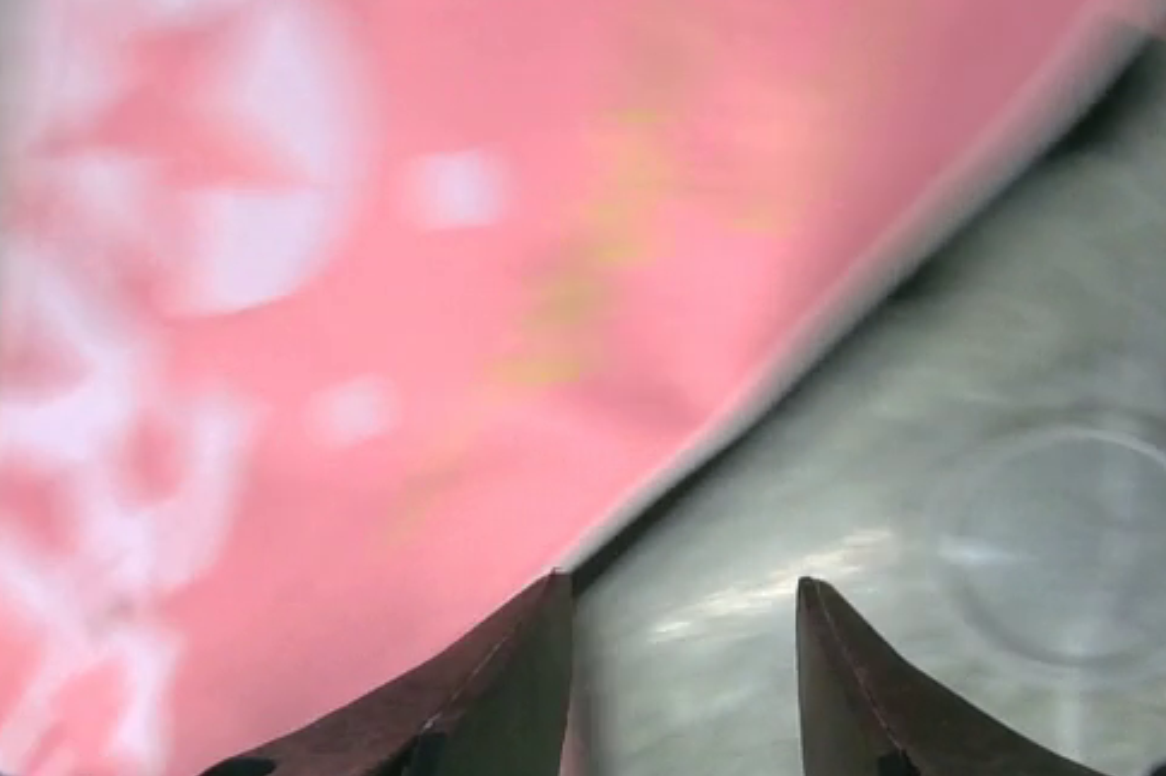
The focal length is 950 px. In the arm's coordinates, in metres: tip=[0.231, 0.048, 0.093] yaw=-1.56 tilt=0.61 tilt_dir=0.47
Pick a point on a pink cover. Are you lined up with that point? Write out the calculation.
Pink cover: at (419, 229)
Where the gripper would land if lowered straight down: (813, 431)
Error right in the image ≈ -0.088 m
Error up in the image ≈ 0.051 m
Image right, in the arm's axes = (cos(yaw), sin(yaw)) = (cos(-1.56), sin(-1.56)) = (0.011, -1.000)
Image up, in the arm's axes = (-sin(yaw), cos(yaw)) = (1.000, 0.011)
Move = error right × image right + error up × image up = -0.088 × (0.011, -1.000) + 0.051 × (1.000, 0.011) = (0.050, 0.089) m
Goal = tip + move = (0.231, 0.048) + (0.050, 0.089) = (0.281, 0.137) m
Distance to move = √(0.050² + 0.089²) = 0.102 m
Lined up (within 0.02 m)? 0.102 ≥ 0.02, so no
